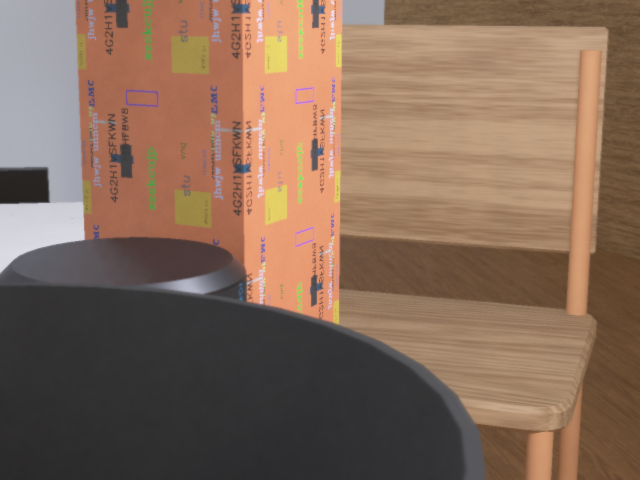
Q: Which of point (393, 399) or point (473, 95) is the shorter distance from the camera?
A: point (393, 399)
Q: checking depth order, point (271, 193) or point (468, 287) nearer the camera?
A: point (271, 193)
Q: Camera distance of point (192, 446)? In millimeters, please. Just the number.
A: 274
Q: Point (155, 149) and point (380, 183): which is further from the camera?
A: point (380, 183)
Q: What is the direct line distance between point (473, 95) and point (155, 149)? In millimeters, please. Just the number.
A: 1172
